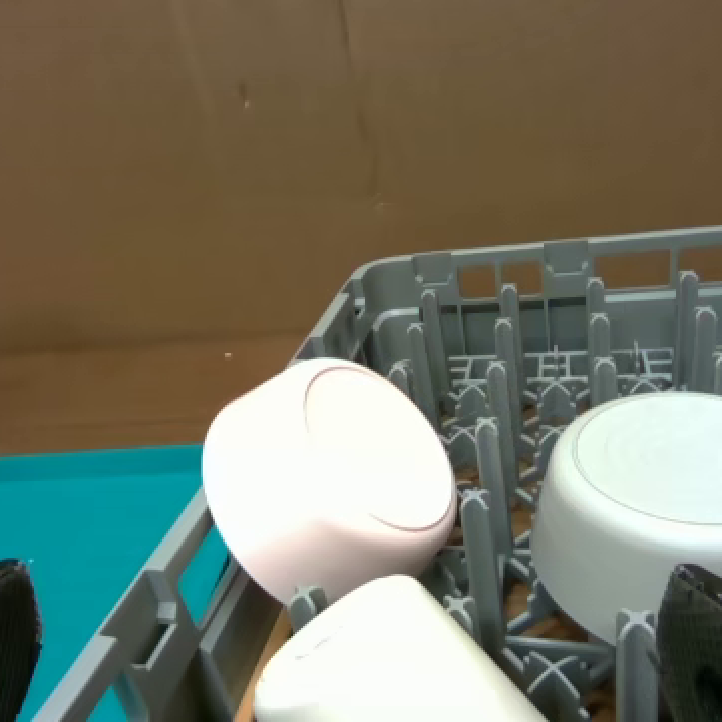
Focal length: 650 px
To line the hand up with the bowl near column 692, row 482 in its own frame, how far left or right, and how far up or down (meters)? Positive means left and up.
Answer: -0.120, -0.061
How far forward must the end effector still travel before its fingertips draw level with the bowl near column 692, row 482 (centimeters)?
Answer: 11.6
